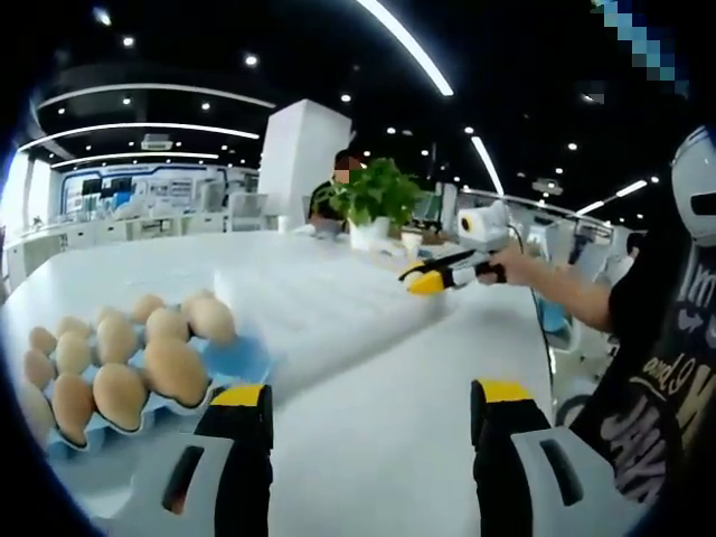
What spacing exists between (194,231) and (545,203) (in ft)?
26.111

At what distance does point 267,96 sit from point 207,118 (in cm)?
161.5

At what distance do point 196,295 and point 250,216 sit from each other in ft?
9.882

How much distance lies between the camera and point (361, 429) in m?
0.141

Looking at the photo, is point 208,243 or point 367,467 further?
point 208,243

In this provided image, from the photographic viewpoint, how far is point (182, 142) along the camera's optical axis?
13.408 feet

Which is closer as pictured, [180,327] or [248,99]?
[180,327]

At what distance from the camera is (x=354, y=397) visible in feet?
0.566

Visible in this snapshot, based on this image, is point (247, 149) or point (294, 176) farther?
point (247, 149)

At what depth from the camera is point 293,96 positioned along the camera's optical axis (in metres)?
2.991

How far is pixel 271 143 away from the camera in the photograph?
3338mm

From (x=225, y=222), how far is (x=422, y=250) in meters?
2.432

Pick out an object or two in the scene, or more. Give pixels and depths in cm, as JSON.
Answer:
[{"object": "blue egg tray", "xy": [237, 360], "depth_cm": 14.9}]

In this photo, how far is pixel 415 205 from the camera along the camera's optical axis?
83.9 centimetres

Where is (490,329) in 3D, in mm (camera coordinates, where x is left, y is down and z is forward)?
(-192, 85, 323)

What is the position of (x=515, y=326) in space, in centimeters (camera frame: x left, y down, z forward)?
(-25.2, 8.8, 33.8)

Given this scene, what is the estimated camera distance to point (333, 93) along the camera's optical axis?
2942 millimetres

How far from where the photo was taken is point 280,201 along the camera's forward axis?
3.222m
